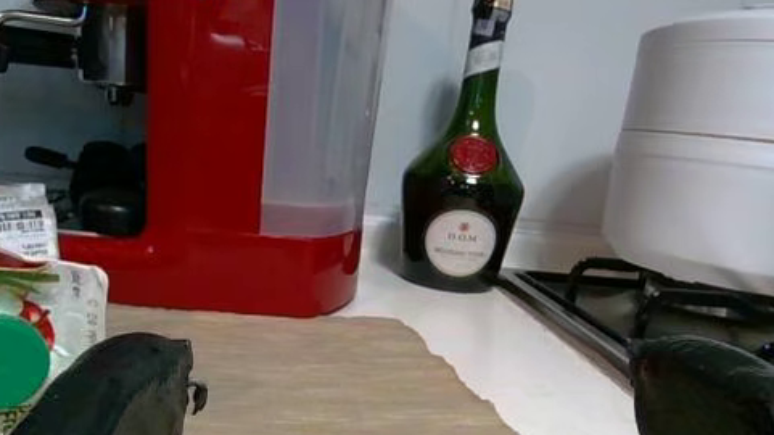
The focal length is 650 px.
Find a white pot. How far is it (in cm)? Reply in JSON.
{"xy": [761, 218], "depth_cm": 41.3}
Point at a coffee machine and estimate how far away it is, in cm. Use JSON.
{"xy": [243, 18], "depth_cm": 35.9}
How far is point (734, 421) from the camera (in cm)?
7.4
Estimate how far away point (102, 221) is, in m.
0.39
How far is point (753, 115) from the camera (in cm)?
41.0
